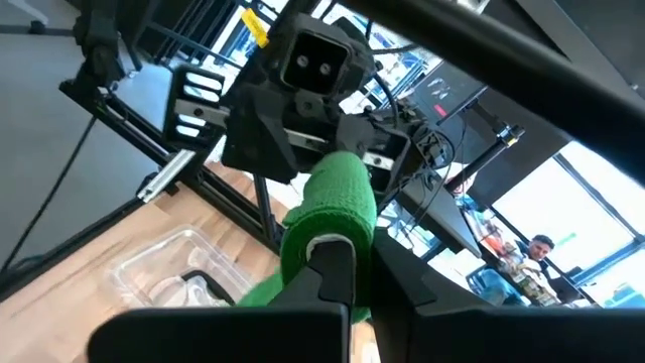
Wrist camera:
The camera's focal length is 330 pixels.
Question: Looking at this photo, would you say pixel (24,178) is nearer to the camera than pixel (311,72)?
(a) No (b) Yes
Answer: (a) No

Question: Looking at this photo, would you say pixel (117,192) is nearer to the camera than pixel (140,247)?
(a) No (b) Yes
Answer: (a) No

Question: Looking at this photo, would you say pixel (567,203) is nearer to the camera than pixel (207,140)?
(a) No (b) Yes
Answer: (a) No

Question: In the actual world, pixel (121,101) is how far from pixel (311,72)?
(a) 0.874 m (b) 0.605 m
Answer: (b) 0.605 m

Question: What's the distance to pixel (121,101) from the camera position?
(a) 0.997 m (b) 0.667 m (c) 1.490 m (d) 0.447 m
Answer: (b) 0.667 m

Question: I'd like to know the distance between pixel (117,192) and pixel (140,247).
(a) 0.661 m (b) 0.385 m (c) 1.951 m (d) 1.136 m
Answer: (d) 1.136 m

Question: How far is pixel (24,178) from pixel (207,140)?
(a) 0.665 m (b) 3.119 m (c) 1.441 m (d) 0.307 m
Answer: (c) 1.441 m

